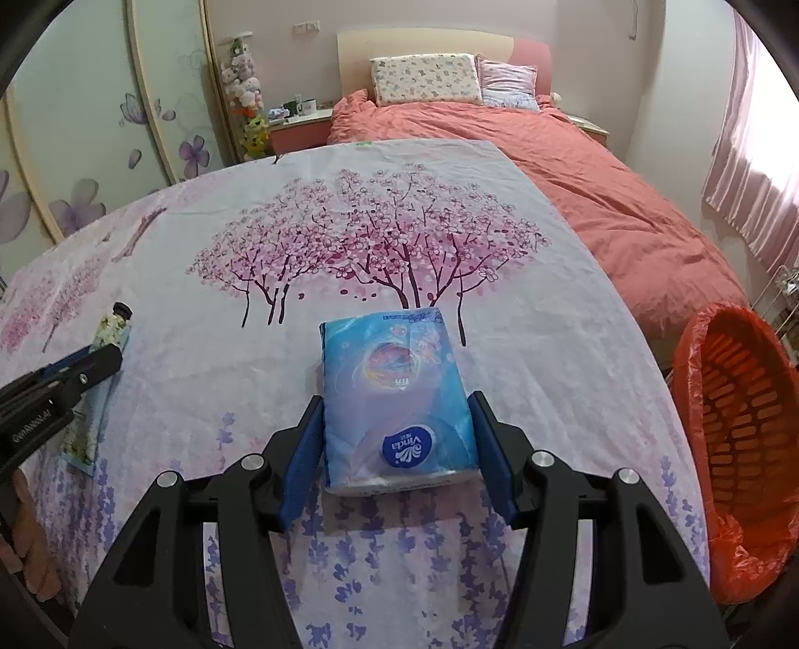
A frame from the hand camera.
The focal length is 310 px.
The breadth of the blue tissue pack is about 2.0 inches.
